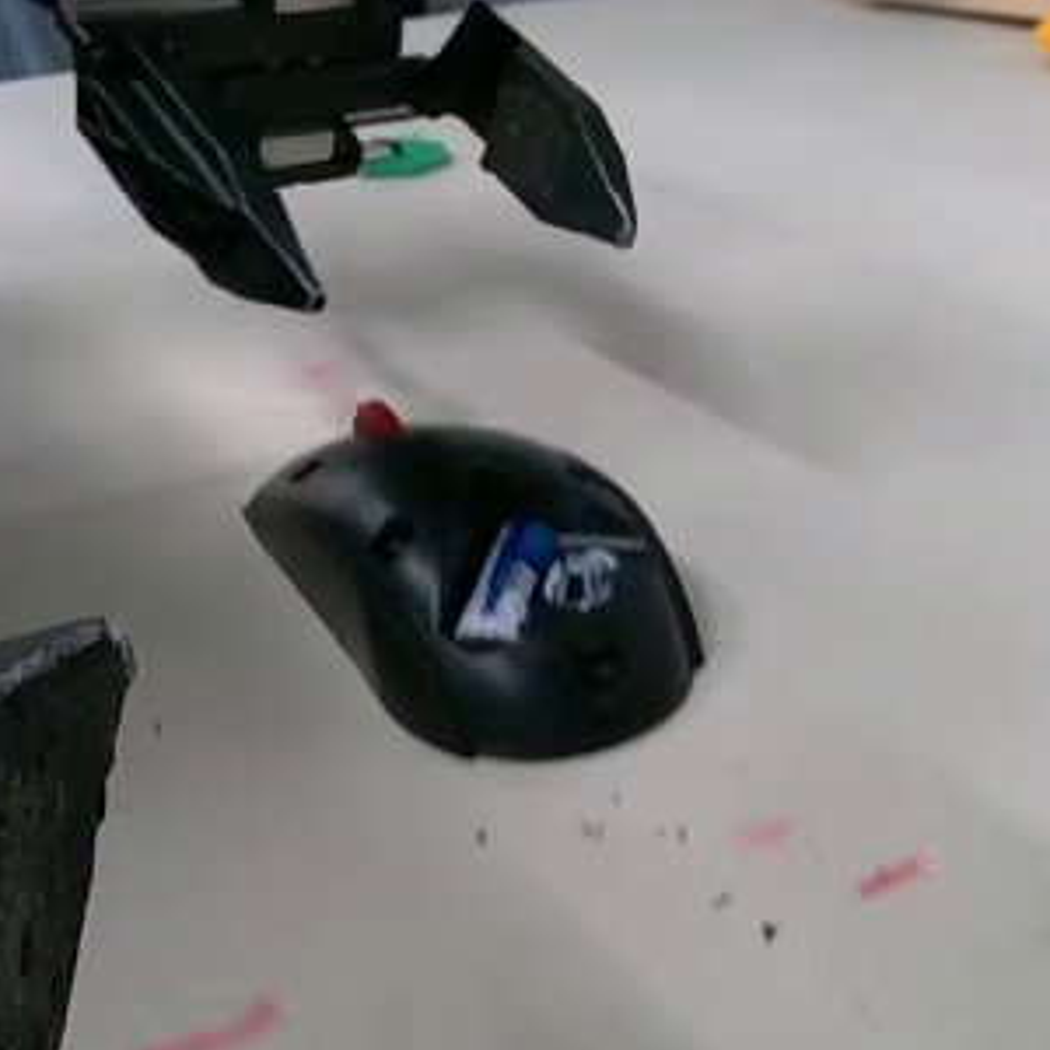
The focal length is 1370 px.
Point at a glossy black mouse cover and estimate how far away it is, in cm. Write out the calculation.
Location: (505, 593)
Endpoints: (366, 676), (614, 487)
Size in pixels = sqrt((614 - 366)^2 + (676 - 487)^2) = 312 px
Actual size: about 5.8 cm
Distance = focal length * actual size / size in pixels = 1370 * 5.8 / 312 = 25.5 cm
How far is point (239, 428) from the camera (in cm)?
35.2
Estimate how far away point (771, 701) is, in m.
0.25
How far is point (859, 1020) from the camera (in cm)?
18.3
